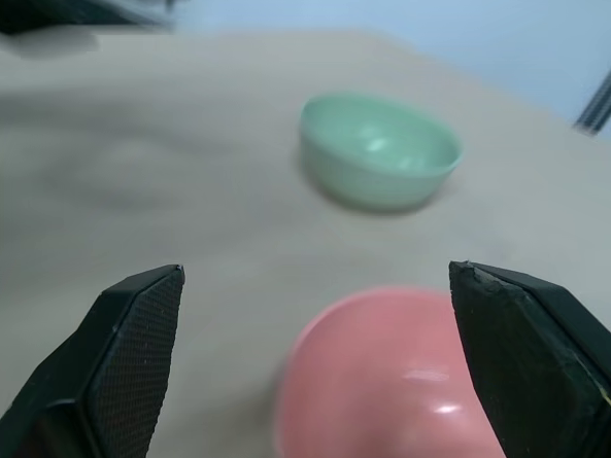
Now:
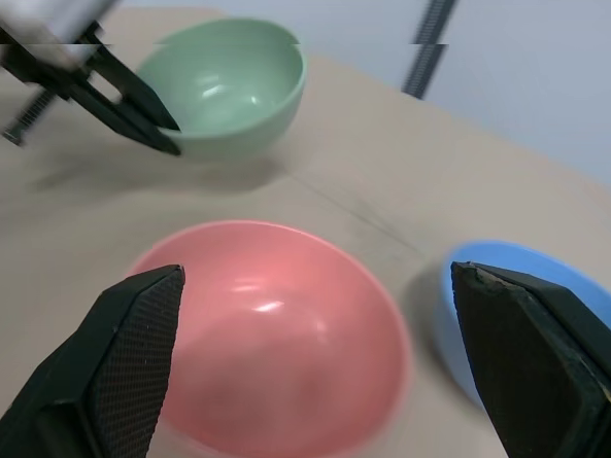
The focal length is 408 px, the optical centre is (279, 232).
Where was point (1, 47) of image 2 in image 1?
moved
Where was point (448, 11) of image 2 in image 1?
out of view
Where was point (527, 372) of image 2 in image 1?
on the gripper
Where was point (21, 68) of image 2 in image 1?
moved
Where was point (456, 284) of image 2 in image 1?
on the gripper
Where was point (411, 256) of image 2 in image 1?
out of view
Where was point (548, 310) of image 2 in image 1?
on the gripper
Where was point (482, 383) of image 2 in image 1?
on the gripper
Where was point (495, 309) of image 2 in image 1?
on the gripper
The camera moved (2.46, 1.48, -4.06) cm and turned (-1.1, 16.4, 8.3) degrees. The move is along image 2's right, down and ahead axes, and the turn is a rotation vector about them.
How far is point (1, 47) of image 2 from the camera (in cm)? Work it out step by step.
In image 1: it moved, so can't triangulate
Depth by eye: about 21.7 cm
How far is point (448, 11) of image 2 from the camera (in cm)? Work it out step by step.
In image 1: out of view, so can't triangulate
Depth by eye: about 82.6 cm
